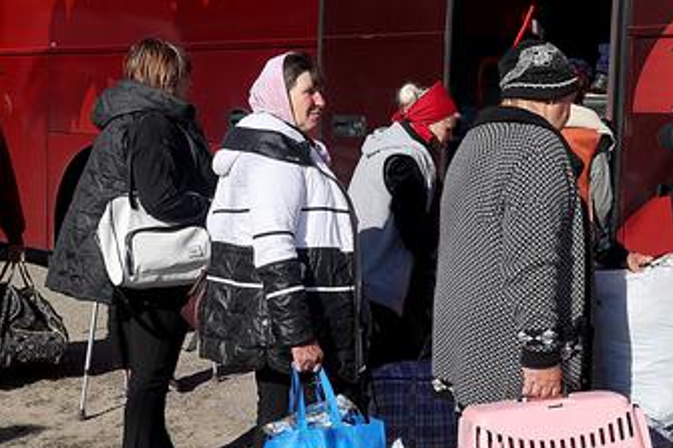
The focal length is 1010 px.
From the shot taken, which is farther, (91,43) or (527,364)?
(91,43)

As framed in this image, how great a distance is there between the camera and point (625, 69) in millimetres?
4766

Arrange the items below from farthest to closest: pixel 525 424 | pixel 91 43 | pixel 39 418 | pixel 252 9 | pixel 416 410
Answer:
pixel 91 43
pixel 252 9
pixel 39 418
pixel 416 410
pixel 525 424

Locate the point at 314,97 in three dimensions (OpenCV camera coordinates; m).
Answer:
(-0.07, -0.43, 3.44)

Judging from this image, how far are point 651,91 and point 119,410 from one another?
10.6 ft

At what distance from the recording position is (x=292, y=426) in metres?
3.22

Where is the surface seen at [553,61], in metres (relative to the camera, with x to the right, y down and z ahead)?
(0.66, -0.49, 3.02)

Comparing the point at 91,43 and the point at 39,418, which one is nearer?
the point at 39,418

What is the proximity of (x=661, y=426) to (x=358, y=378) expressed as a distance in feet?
3.37

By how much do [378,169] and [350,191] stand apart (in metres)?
0.17

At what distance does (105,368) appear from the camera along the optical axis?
6.48 meters

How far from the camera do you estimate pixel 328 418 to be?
323 centimetres

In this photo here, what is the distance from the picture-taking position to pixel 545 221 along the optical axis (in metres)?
2.85

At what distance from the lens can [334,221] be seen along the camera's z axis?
3.41 metres

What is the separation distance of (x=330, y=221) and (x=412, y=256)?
105 centimetres

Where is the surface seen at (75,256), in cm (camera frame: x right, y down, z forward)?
(-108, 13, 430)

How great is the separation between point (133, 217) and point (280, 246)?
1.03 metres

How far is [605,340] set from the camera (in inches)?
130

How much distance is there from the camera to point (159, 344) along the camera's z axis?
4.07 metres

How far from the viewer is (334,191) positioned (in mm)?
3457

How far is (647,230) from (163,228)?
2.30 metres

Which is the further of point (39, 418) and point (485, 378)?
point (39, 418)

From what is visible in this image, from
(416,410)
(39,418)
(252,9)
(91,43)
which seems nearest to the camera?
(416,410)
